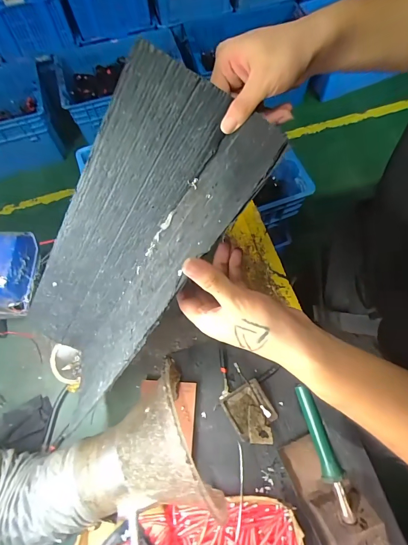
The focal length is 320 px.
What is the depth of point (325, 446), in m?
0.44
